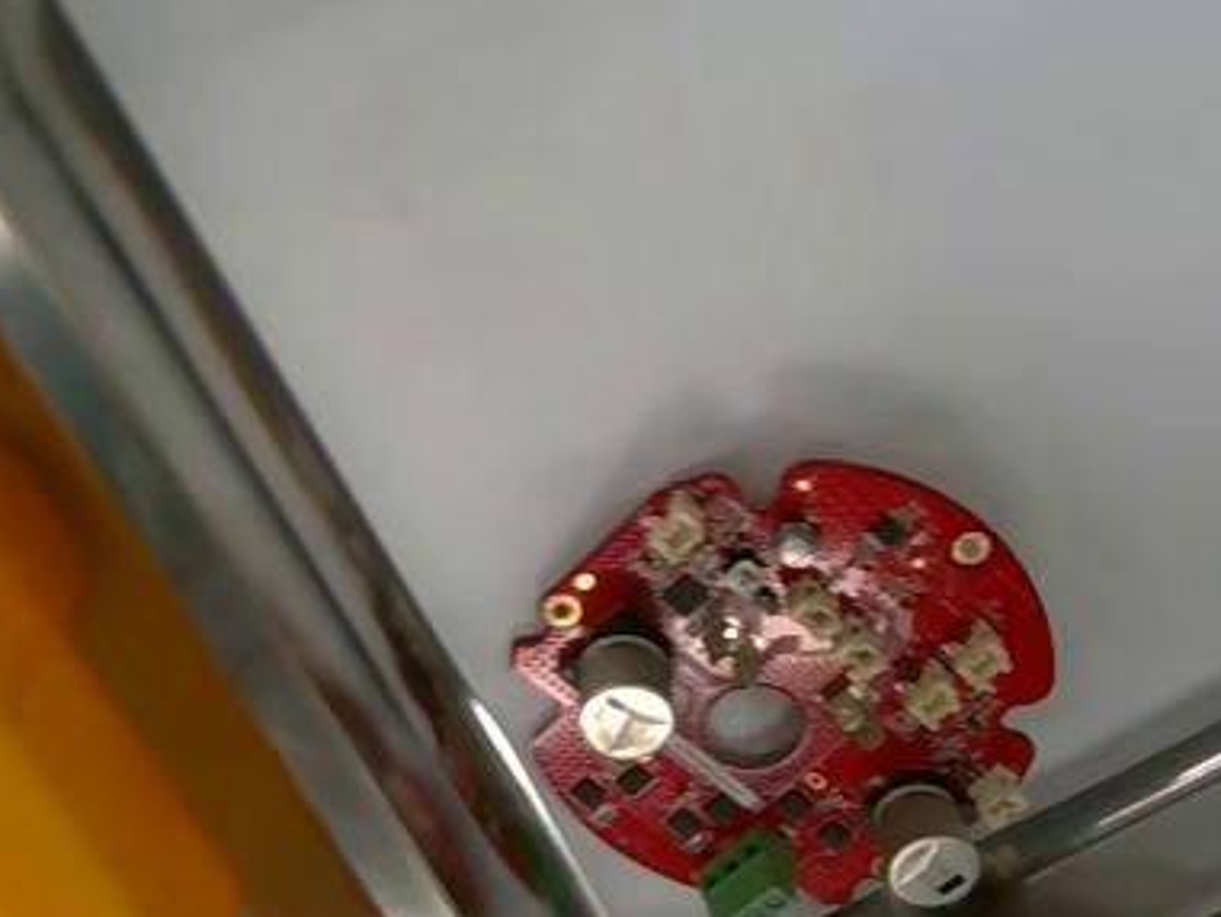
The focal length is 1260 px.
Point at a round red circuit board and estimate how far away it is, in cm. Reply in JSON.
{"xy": [783, 671], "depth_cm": 21.7}
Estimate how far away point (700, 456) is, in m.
0.214
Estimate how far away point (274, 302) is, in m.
0.198
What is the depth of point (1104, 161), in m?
0.207
